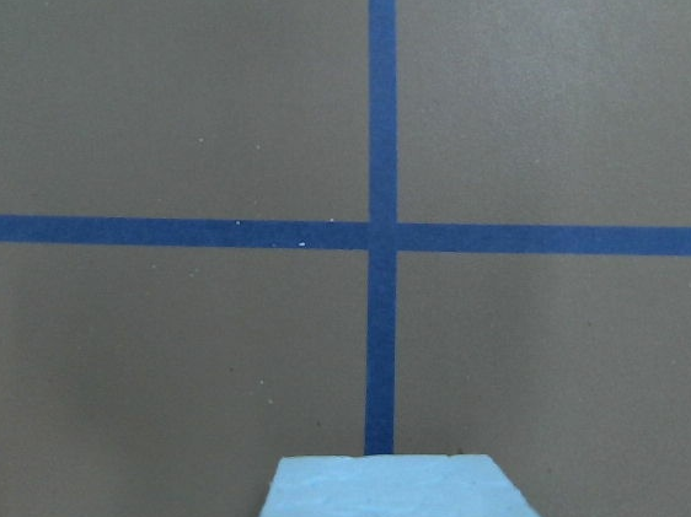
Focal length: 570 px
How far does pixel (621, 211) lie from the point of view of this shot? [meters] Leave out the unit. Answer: 0.199
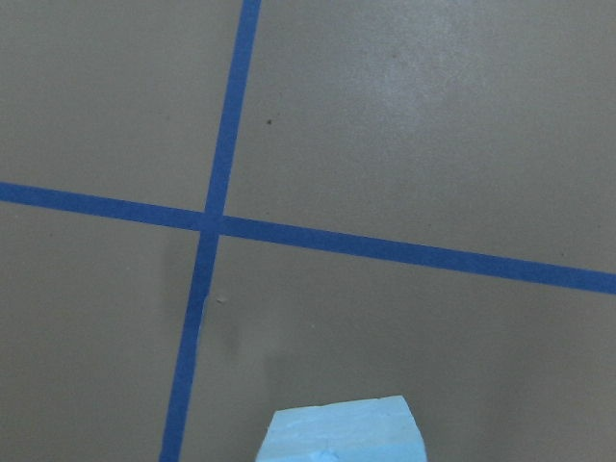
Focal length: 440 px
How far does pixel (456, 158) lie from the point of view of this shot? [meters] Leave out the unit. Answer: 0.220
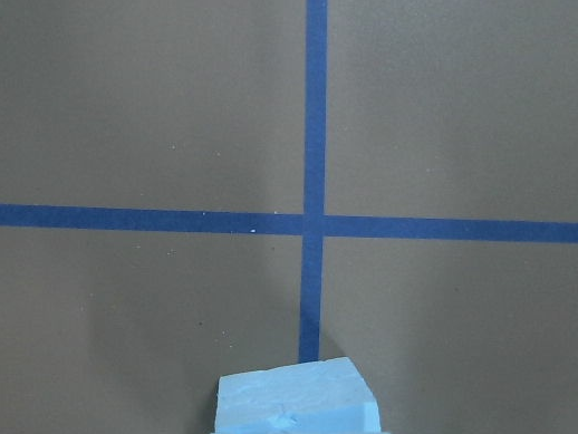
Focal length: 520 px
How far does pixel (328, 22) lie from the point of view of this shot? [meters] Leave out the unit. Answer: 0.245
